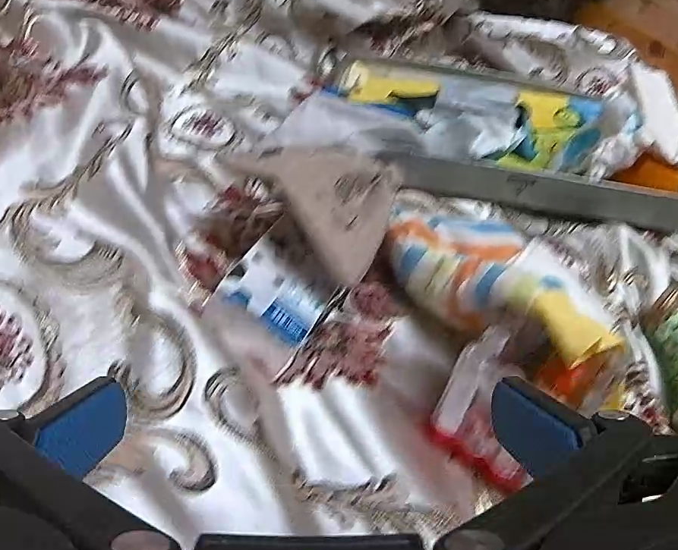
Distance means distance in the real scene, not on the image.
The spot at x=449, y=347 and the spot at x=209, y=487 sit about 186 mm from each other.
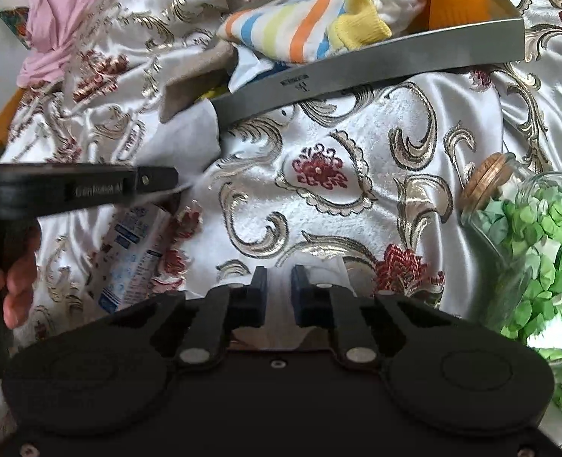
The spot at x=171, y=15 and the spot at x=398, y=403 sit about 564 mm from each other.
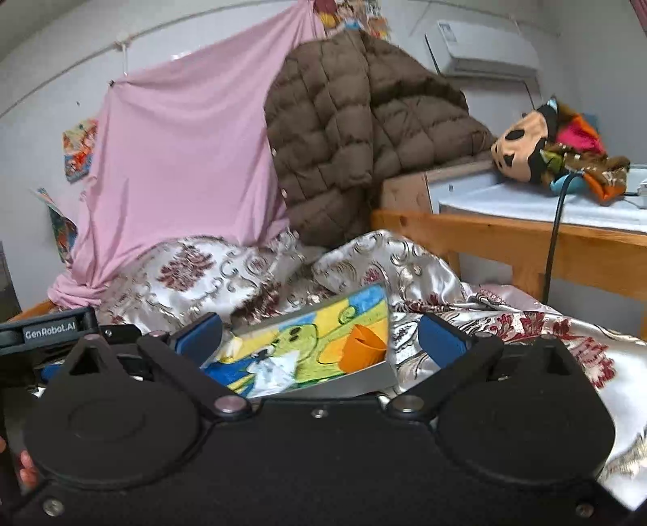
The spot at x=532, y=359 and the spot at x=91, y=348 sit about 131 mm from each other.
